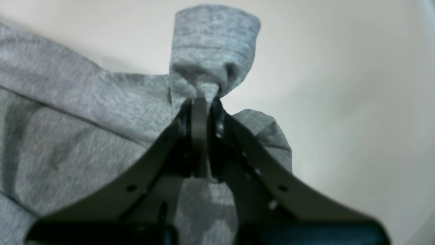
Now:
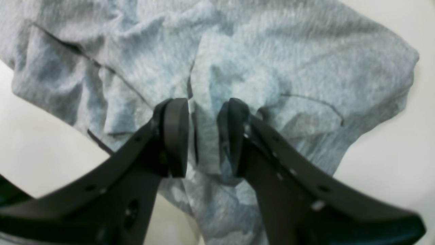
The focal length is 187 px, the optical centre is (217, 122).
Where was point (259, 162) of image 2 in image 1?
on the gripper
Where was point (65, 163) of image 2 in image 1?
out of view
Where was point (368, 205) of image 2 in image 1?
on the gripper
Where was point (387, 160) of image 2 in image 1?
out of view
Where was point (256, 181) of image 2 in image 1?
on the gripper
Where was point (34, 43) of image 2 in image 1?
out of view
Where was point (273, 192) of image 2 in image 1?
on the gripper
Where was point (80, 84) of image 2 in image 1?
out of view
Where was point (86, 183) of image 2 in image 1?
on the gripper
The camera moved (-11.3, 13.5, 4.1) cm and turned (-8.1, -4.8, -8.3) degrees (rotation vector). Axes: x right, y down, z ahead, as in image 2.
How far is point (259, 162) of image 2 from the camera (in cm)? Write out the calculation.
In image 1: it moves with the camera, so can't triangulate
Estimated depth: about 8.0 cm
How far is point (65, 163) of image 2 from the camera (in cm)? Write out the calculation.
In image 1: out of view, so can't triangulate
Estimated depth: about 17.1 cm
